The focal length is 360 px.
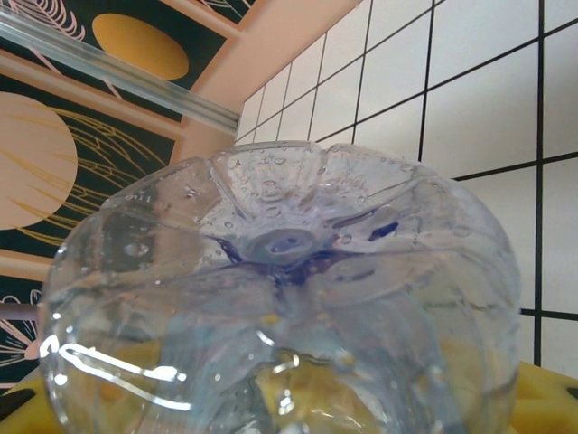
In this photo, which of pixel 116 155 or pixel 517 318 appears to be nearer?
pixel 517 318

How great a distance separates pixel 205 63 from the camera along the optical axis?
0.70m

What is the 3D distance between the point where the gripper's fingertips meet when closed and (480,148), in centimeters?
25.5

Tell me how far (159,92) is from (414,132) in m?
0.63

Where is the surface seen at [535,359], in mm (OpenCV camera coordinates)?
(148, 83, 211)

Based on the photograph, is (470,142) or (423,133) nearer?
(470,142)

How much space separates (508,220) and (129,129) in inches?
28.89

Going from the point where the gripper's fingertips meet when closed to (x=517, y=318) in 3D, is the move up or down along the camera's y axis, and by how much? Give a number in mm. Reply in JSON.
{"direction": "down", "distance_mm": 27}

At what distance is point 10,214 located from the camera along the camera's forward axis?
24.89 inches

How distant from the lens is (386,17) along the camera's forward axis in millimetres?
431

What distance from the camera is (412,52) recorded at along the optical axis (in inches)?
14.79

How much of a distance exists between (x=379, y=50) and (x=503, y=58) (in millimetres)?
174

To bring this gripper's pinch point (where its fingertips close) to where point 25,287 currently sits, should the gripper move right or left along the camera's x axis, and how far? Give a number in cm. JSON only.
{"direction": "left", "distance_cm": 47.2}

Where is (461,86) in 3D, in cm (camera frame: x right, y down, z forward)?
(15.2, -11.8, 31.0)

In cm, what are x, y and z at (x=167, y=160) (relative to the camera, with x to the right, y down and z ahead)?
(-26.9, -13.4, 79.1)

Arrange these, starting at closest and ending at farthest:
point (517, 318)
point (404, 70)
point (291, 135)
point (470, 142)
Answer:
point (517, 318) < point (470, 142) < point (404, 70) < point (291, 135)

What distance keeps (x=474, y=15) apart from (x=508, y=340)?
0.28 m

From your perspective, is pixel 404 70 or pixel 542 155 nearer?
pixel 542 155

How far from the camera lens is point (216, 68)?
0.71m

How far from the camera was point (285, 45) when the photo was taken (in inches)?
24.07

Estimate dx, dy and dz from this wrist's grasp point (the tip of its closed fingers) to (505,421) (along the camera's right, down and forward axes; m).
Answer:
(0.033, -0.002, -0.036)

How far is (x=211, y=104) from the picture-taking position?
83.1cm

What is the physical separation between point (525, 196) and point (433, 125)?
0.11 m

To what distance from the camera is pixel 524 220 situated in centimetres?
23.7

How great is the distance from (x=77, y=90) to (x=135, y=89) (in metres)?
0.11

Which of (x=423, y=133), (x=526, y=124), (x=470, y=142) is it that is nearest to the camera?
(x=526, y=124)

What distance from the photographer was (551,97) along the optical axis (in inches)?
9.59
